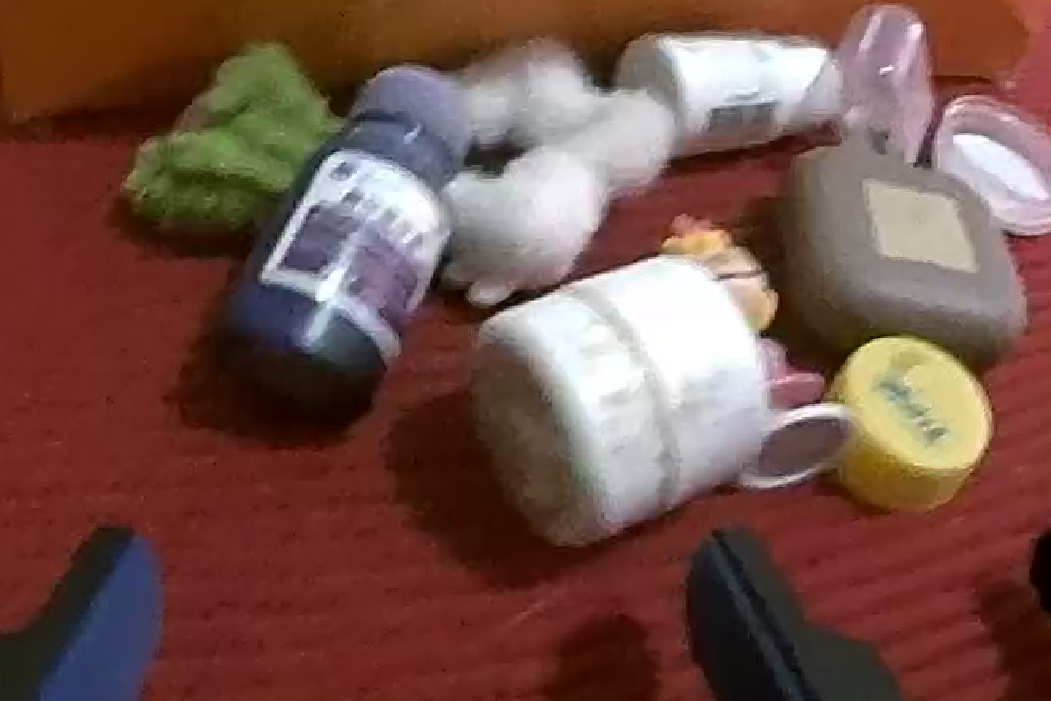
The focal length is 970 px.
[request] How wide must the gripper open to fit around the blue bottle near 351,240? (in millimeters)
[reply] approx. 26 millimeters
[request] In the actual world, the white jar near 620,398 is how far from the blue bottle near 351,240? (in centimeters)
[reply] approx. 4.8 centimeters
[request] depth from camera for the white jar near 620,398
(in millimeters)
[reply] approx. 120 millimeters
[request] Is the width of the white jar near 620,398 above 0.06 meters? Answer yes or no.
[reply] no
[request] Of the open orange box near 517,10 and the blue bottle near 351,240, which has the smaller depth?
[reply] the blue bottle
